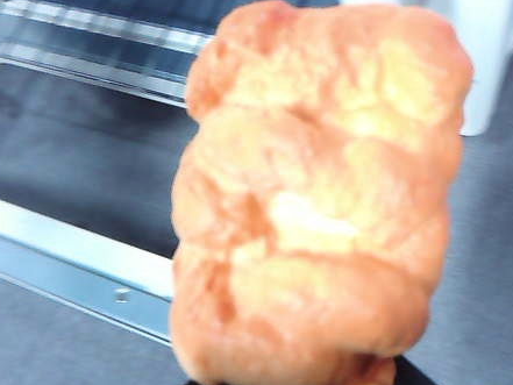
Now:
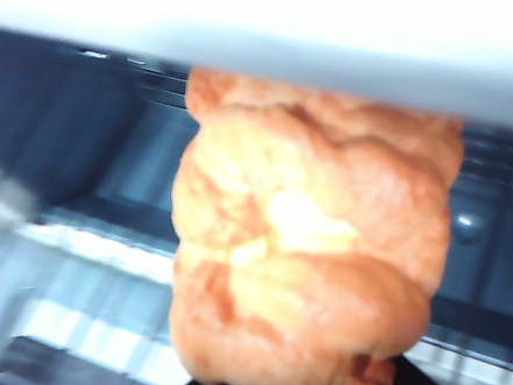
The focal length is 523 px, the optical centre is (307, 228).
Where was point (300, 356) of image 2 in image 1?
moved
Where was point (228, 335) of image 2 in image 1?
moved
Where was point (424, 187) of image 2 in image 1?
moved
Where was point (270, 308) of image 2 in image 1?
moved
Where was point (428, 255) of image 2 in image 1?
moved
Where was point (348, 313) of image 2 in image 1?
moved
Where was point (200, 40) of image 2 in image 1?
out of view
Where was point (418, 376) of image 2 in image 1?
on the gripper
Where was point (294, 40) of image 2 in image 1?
out of view
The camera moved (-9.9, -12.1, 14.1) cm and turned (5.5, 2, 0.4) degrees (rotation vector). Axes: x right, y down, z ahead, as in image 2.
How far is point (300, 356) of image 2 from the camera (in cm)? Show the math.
Match in image 1: it moved, so can't triangulate
Depth ≈ 7.9 cm
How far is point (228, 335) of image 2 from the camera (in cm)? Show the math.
Match in image 1: it moved, so can't triangulate
Depth ≈ 8.1 cm
